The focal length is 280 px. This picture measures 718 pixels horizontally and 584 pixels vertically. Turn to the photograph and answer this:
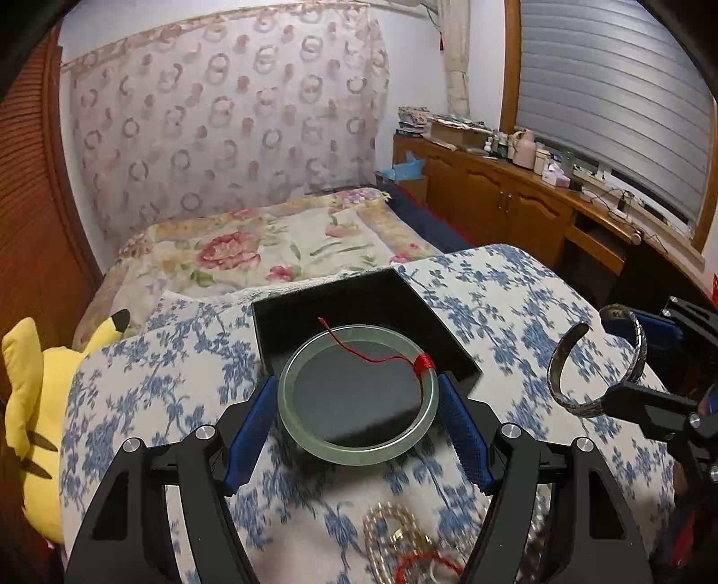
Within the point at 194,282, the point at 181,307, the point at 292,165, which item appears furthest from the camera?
the point at 292,165

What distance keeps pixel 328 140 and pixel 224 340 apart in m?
1.938

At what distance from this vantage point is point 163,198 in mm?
1453

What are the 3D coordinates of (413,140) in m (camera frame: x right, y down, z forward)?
(0.405, -1.218, 1.757)

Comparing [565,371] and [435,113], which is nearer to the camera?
[565,371]

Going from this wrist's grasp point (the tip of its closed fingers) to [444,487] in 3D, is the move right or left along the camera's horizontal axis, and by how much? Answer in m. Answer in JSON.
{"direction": "right", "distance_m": 0.060}

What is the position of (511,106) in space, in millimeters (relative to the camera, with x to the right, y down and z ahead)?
(1045, -1361, 1305)

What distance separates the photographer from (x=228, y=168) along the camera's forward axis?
1.572 meters

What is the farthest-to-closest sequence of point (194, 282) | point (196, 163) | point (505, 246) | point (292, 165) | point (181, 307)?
point (292, 165)
point (196, 163)
point (194, 282)
point (181, 307)
point (505, 246)

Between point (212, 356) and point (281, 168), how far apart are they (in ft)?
6.155

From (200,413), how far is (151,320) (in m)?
0.500

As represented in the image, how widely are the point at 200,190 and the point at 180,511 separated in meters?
1.978

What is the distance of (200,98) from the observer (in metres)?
1.173

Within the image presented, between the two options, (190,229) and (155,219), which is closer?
(190,229)

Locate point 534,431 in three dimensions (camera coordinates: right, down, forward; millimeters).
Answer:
(148, 106, 181)

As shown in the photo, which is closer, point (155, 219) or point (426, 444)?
point (426, 444)

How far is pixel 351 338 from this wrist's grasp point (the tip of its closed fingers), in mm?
21

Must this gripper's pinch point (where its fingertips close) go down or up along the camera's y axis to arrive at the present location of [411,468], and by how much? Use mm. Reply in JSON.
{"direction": "down", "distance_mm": 80}

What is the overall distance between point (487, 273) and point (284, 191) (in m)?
1.869

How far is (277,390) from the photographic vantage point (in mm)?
107

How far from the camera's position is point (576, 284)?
122.6 centimetres

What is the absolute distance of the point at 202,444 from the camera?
0.062 m

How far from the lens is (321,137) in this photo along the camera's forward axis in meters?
1.717

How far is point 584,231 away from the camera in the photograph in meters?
0.929

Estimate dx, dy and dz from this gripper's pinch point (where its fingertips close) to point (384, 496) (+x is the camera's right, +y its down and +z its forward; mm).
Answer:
(18, 93, 22)

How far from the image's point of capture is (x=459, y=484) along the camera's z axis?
156 mm

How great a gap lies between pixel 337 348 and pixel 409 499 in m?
0.118
